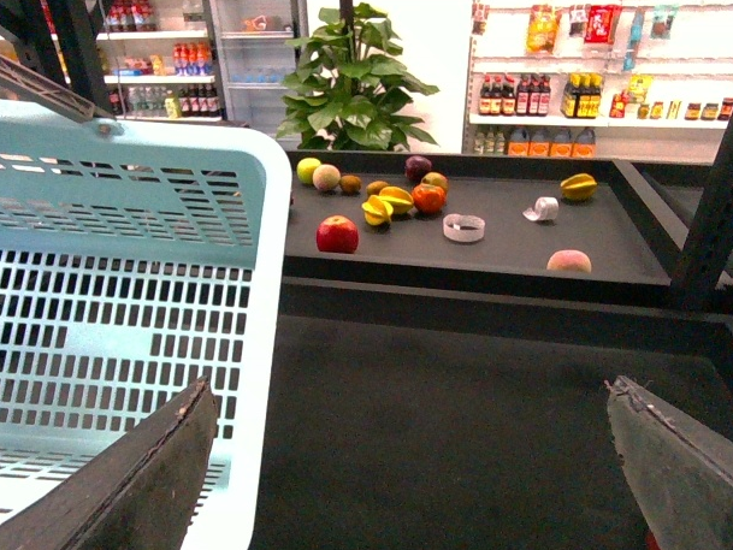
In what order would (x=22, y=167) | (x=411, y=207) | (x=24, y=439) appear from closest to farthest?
(x=22, y=167) < (x=24, y=439) < (x=411, y=207)

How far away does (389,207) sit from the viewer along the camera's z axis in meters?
1.261

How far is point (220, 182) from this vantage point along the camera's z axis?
1.139 feet

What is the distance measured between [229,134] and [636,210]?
1162 mm

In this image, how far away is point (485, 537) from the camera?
0.515 meters

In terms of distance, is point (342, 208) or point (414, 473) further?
point (342, 208)

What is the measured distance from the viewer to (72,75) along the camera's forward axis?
801mm

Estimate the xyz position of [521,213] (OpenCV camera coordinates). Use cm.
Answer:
(41.4, -16.4, 128.2)

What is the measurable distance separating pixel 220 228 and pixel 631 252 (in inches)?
37.94

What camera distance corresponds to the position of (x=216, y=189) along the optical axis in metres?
0.358

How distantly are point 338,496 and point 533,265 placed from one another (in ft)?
2.216

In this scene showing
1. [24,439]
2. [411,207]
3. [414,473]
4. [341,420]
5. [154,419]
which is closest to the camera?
[154,419]

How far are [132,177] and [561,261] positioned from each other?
0.823 meters

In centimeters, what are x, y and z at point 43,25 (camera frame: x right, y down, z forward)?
(-50.9, -39.4, 75.1)

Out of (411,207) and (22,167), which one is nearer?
(22,167)

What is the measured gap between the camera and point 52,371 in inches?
18.49

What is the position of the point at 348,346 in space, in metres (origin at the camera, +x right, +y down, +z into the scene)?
(-0.030, 0.118, 0.797)

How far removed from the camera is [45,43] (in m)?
0.762

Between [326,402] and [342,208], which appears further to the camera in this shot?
[342,208]

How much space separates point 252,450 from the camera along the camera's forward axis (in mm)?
266

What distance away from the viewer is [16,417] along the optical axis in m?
0.453

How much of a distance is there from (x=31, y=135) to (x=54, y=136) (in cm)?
1.6

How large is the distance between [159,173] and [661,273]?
0.993 m
